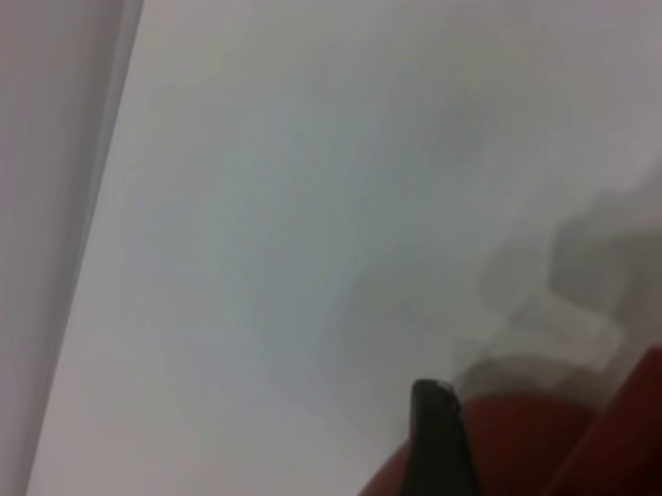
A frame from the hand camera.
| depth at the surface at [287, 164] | 22 cm. |
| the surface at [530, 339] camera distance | 18 cm. |
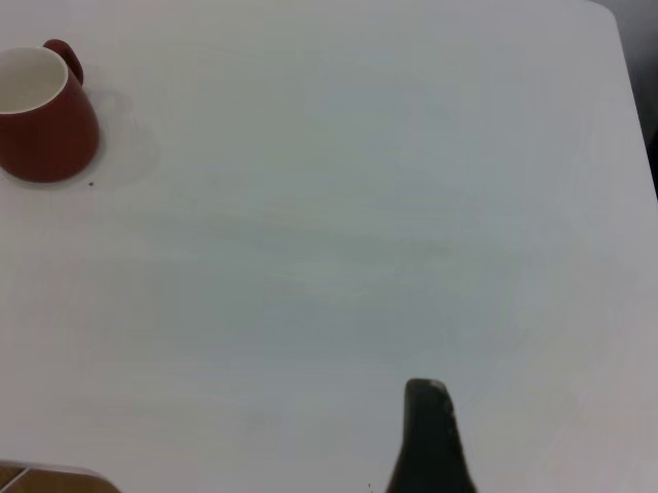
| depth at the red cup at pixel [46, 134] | 51 cm. |
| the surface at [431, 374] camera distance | 49 cm. |
